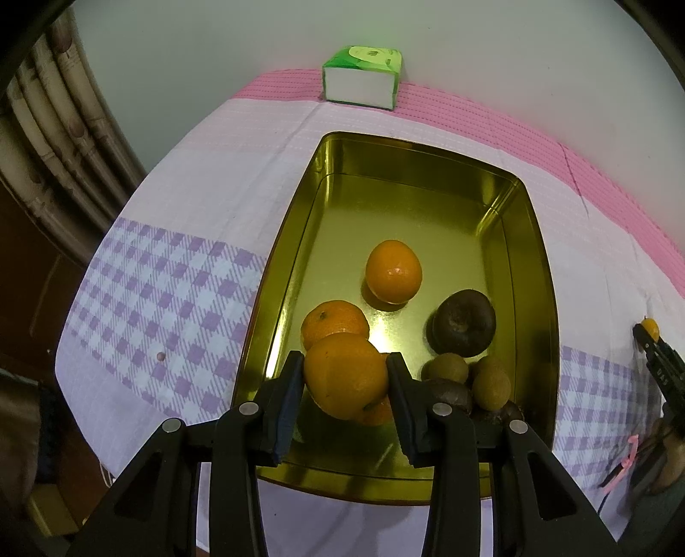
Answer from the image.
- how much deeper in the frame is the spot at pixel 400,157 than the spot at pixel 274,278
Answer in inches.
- Just about 2.1 in.
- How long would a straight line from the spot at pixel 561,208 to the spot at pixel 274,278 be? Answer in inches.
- They're about 13.1 in apart.
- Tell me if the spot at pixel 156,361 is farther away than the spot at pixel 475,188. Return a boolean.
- false
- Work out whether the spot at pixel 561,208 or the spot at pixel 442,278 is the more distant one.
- Farther: the spot at pixel 561,208
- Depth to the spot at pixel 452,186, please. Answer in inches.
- Close to 8.2 in.
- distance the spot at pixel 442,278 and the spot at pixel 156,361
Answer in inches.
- Close to 8.8 in.
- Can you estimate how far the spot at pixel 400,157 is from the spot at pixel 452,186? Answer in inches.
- That's roughly 2.2 in.
